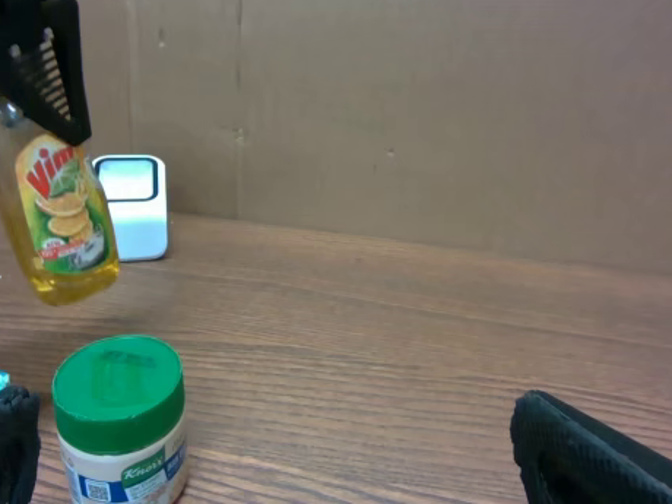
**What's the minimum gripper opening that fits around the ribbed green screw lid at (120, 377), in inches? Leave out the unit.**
2.4

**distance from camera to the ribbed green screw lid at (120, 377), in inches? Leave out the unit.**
9.7

